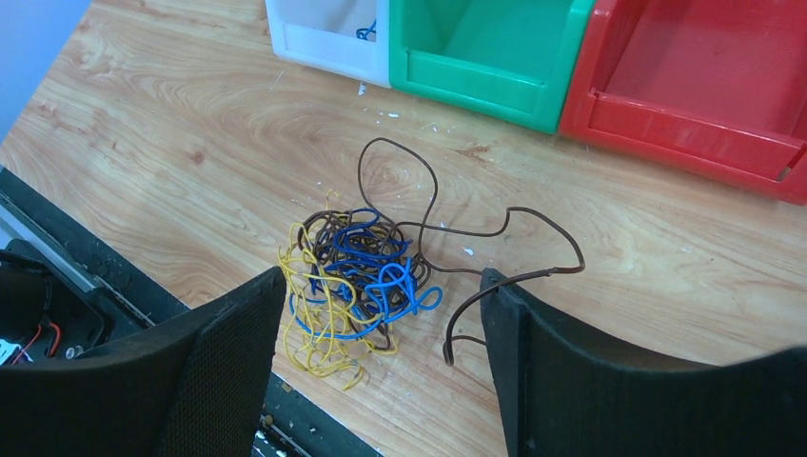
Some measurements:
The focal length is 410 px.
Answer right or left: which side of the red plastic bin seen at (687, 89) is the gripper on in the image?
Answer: left
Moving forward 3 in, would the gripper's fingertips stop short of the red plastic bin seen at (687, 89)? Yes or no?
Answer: yes
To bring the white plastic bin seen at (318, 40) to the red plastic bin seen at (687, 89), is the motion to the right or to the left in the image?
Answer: right
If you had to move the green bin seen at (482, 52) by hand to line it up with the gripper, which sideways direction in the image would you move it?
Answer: left
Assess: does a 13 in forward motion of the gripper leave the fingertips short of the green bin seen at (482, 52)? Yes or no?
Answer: no
